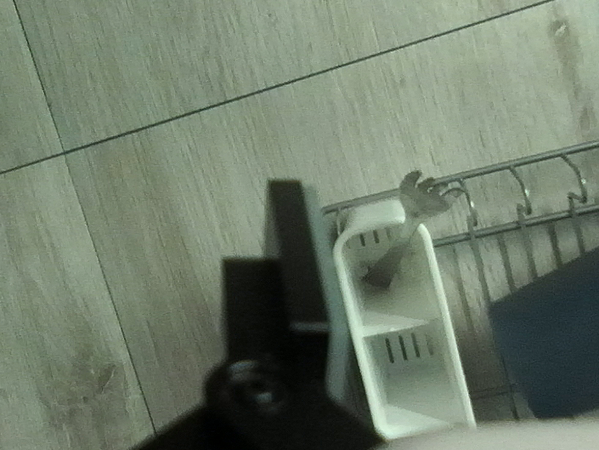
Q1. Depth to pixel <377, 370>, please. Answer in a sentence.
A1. It's roughly 46.2 cm from the lens.

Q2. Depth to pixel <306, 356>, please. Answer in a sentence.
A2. It's roughly 11.1 cm from the lens.

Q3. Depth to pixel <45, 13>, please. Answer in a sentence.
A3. It's roughly 51.8 cm from the lens.

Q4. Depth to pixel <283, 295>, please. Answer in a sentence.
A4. It's roughly 11.6 cm from the lens.

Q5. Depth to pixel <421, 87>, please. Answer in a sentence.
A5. It's roughly 50.8 cm from the lens.

